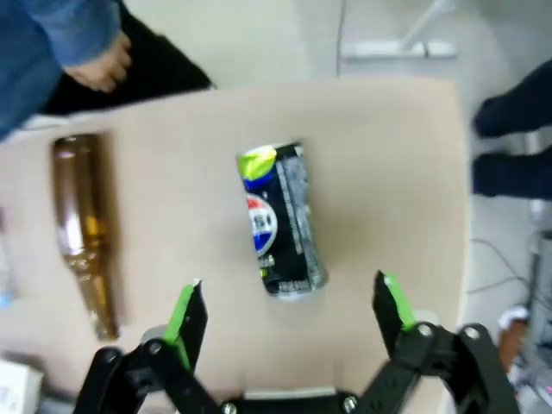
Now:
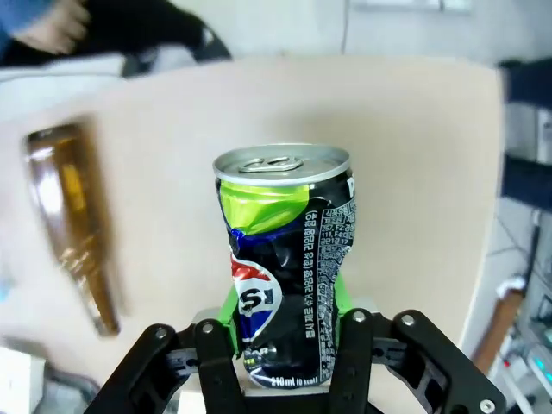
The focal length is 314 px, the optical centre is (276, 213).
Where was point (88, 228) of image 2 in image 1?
[97, 228]
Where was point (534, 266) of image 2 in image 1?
[535, 293]
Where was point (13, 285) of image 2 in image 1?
[16, 297]
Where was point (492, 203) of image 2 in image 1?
[470, 199]
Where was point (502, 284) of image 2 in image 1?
[504, 314]
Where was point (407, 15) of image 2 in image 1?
[394, 59]
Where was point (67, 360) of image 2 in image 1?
[65, 375]
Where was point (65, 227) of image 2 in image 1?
[78, 223]
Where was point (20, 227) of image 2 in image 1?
[30, 235]
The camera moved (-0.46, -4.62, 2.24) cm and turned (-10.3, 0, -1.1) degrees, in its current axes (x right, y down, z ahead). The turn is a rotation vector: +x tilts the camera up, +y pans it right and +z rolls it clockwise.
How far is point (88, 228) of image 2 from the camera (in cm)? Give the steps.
In image 1: (97, 228)
Lens distortion: too large to triangulate
Depth by eye ≈ 22.1 cm
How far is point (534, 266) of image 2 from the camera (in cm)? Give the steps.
In image 1: (535, 293)
Lens distortion: too large to triangulate
Depth by eye ≈ 108.8 cm
